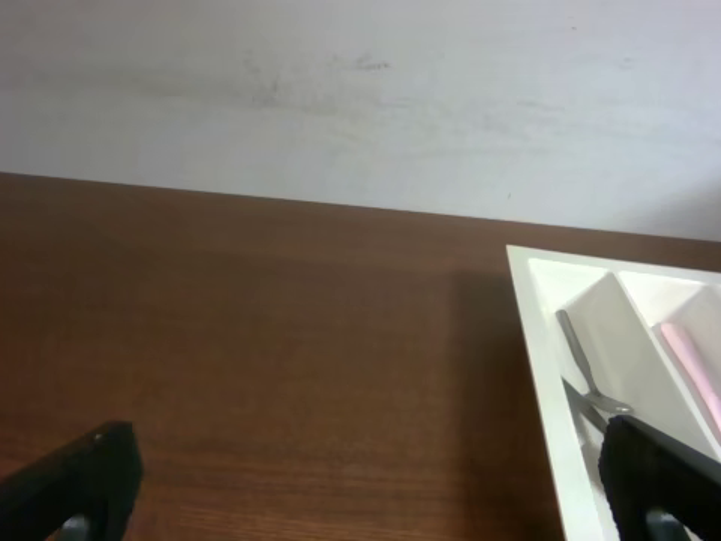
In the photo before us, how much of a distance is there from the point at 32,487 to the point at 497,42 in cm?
56.4

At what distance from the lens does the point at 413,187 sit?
605mm

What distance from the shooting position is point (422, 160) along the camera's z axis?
588 millimetres

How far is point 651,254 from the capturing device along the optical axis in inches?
21.84

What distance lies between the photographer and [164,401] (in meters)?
0.324

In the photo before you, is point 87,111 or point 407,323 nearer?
point 407,323

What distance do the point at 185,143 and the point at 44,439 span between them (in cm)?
40.4

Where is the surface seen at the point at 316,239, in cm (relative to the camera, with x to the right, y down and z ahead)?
(-4.8, -3.4, 53.7)

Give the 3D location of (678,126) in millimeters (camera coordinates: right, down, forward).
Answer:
(365, -165, 545)

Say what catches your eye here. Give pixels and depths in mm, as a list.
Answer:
- pink utensil (705, 382): 365 mm
- pale wall (388, 104): 561 mm

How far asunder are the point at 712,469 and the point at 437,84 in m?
0.536

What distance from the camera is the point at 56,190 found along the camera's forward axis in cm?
60.8

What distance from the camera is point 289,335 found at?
390 mm

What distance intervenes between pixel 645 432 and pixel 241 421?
271mm

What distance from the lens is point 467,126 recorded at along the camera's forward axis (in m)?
0.565

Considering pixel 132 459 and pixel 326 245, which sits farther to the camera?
pixel 326 245

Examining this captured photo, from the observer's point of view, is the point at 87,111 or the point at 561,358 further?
the point at 87,111

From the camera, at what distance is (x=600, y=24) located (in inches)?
19.84
